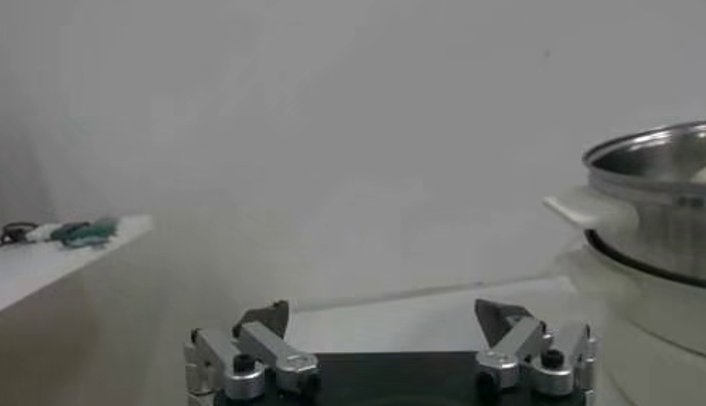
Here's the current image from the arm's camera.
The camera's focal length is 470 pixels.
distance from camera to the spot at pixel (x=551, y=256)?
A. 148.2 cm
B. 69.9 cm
B

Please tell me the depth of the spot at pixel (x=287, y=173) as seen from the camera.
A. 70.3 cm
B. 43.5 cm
A

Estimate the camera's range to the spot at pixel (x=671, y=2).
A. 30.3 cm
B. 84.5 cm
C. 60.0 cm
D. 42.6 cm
C

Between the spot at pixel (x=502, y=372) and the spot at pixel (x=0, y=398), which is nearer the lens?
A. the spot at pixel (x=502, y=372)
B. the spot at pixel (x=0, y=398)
A

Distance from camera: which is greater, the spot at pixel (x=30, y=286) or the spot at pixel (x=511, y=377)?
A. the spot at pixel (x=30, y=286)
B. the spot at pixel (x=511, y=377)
A

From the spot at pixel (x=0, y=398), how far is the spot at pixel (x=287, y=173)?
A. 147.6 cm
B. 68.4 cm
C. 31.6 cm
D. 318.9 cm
B

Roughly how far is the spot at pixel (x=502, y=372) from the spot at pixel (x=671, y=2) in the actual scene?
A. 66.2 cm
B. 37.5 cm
A

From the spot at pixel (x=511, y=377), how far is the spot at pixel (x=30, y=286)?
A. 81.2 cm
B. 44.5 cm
B

